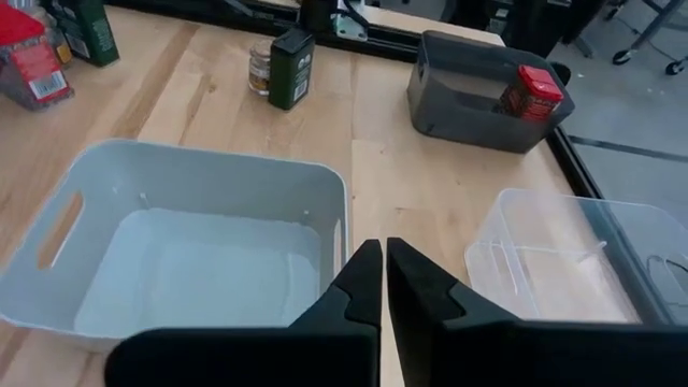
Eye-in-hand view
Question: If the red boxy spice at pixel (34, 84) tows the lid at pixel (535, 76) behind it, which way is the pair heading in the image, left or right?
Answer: left

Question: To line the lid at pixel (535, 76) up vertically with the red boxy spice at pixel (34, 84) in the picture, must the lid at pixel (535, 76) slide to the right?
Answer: no

